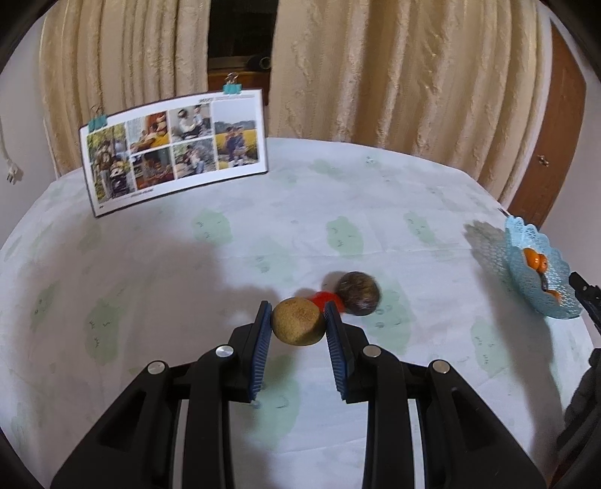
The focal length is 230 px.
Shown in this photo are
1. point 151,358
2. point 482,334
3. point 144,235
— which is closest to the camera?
point 151,358

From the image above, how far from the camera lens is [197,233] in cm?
24.2

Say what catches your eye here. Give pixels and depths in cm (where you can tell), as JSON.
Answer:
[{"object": "photo card", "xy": [173, 151], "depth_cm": 27.5}, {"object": "red cherry tomato", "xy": [326, 299]}, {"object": "brown kiwi", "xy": [298, 321], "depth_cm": 10.6}, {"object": "dark passion fruit", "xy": [357, 292], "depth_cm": 17.3}, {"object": "round table", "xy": [150, 263], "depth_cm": 20.3}]

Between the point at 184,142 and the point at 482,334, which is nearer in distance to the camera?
the point at 482,334

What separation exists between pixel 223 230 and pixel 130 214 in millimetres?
153

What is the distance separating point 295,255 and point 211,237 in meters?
0.09

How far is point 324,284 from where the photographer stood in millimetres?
209

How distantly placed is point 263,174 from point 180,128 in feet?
0.51

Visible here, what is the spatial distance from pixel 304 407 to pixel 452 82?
992 mm

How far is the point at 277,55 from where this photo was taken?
1.384 ft

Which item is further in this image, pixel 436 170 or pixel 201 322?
pixel 436 170

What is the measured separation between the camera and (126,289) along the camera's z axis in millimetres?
176

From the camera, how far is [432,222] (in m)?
0.31

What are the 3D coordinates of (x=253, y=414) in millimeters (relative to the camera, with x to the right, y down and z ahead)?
(-29, 108, 121)

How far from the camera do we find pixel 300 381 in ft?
0.47

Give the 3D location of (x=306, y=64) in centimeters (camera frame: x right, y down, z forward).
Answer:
(2.4, -51.0, 49.1)

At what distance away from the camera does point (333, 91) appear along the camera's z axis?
1.676 ft

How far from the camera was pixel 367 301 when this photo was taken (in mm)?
170
